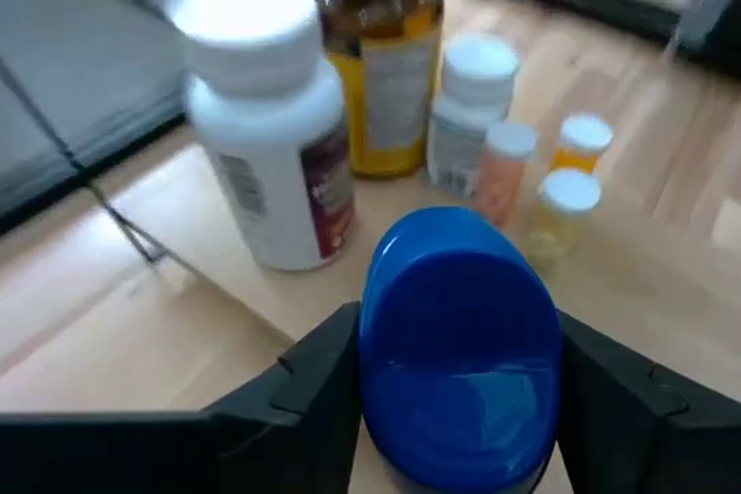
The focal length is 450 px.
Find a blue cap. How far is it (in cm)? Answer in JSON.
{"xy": [457, 330], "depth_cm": 8.7}
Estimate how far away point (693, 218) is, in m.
0.353
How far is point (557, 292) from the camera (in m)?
0.256
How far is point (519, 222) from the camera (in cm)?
28.6
